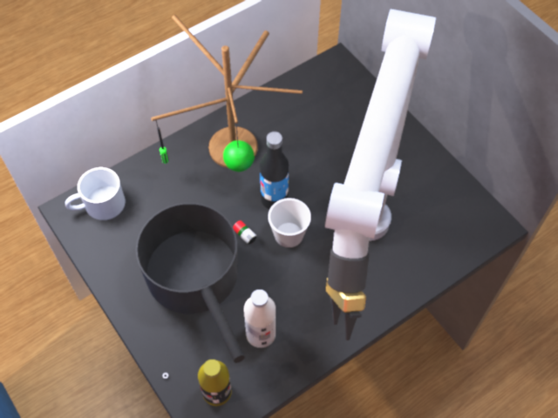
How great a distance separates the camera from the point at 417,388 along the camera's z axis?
2.231 metres

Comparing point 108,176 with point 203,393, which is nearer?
point 203,393

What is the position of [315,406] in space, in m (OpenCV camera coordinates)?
(0.103, 0.565, 2.204)

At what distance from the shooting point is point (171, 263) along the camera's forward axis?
5.344 ft

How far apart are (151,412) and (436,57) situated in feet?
4.167

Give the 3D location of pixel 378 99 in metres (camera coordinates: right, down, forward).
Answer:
(0.163, -0.179, 1.257)

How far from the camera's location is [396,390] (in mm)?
2228

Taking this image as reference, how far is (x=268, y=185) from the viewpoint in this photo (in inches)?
63.68

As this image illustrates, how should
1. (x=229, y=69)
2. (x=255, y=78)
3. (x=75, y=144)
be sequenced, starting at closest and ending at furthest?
(x=229, y=69), (x=75, y=144), (x=255, y=78)

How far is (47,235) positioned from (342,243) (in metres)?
1.068

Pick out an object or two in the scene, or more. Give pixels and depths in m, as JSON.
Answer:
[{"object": "ball", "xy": [238, 156], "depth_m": 1.603}, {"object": "cup", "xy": [289, 221], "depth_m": 1.676}]

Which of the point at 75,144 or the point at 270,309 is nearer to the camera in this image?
the point at 270,309

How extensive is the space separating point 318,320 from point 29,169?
0.759 m

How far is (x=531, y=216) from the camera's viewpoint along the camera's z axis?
163.7 cm

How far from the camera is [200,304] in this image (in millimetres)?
1540

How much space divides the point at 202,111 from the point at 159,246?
19.76 inches

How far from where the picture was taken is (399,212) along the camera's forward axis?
5.577 feet

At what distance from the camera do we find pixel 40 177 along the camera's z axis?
5.972ft
